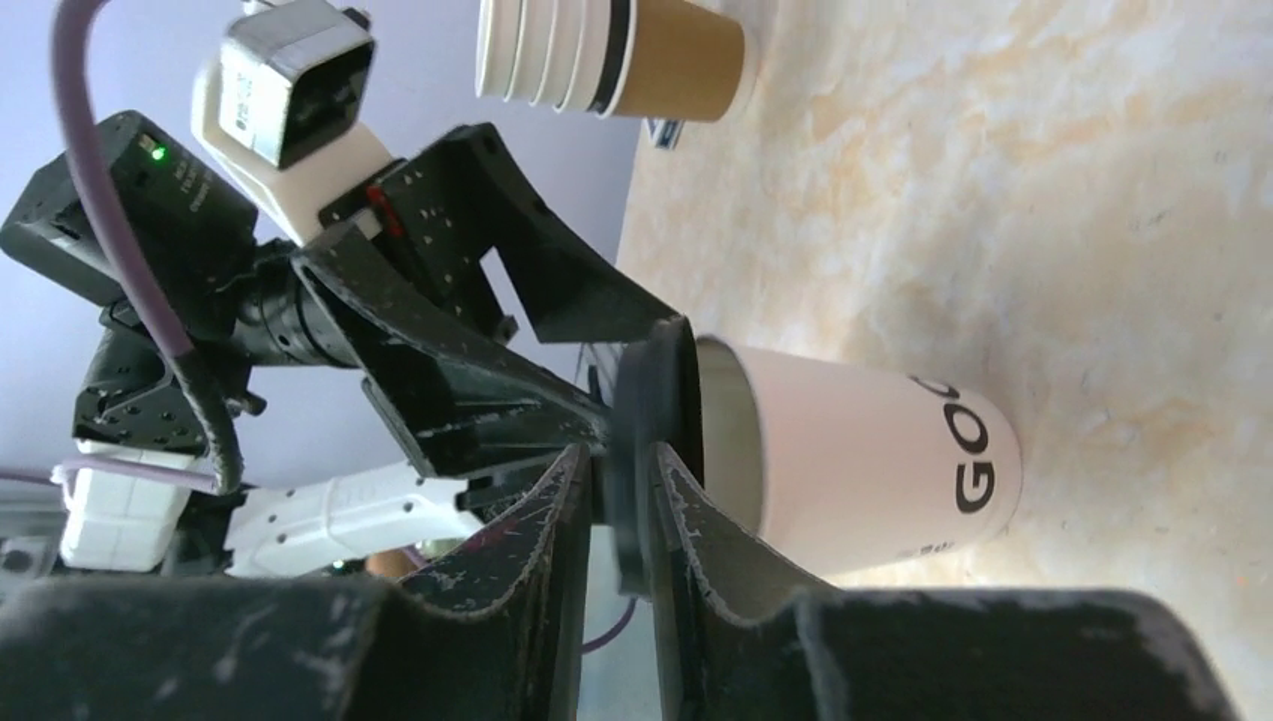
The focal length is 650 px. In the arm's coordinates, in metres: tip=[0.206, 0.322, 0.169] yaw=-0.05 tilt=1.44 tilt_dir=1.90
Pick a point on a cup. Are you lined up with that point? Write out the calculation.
Cup: pixel (863, 458)
Spot straight below the gripper: (1094, 484)
Gap right in the picture ≈ -0.016 m
Gap up in the picture ≈ 0.006 m
Picture right, in the arm's axes = (cos(yaw), sin(yaw)) = (cos(-0.05), sin(-0.05)) = (0.999, -0.050)
Picture up, in the arm's axes = (-sin(yaw), cos(yaw)) = (0.050, 0.999)
Move = gap right × picture right + gap up × picture up = -0.016 × (0.999, -0.050) + 0.006 × (0.050, 0.999) = (-0.016, 0.007) m
New position = tip + move = (0.206, 0.322) + (-0.016, 0.007) = (0.190, 0.329) m
Distance to move = √((-0.016)² + 0.007²) = 0.017 m
Lined up (within 0.02 m)? 0.017 < 0.02, so yes
